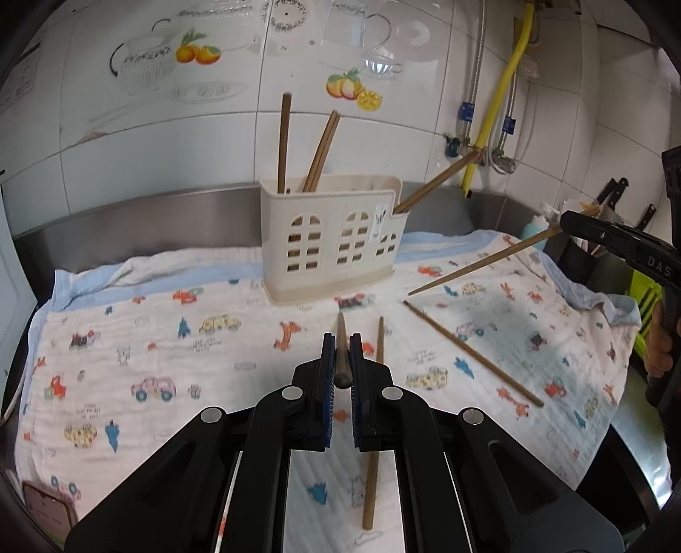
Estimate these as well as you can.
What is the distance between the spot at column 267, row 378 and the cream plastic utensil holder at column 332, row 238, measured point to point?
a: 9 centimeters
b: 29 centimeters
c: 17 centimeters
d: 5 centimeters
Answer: c
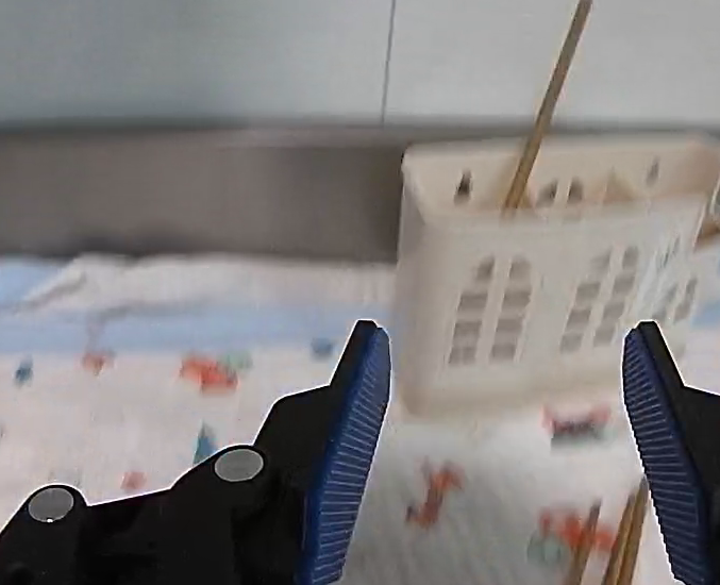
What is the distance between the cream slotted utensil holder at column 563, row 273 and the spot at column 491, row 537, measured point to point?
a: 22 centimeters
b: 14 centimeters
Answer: b
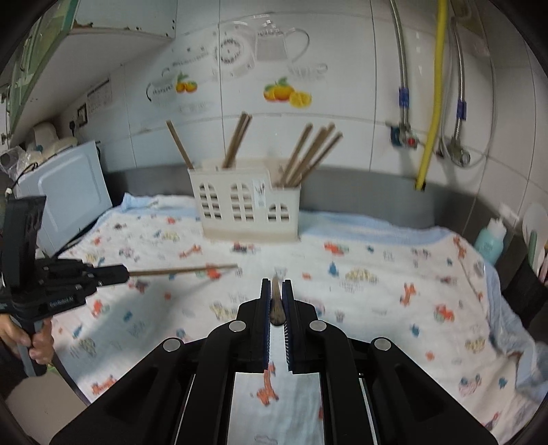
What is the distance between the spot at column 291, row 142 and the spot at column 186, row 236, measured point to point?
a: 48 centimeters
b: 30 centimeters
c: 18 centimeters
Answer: b
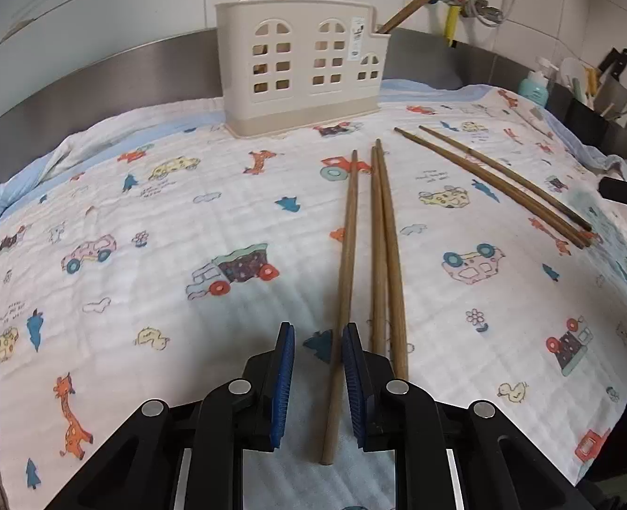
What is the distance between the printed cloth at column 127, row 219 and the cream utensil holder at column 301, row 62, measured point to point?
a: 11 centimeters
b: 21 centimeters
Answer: b
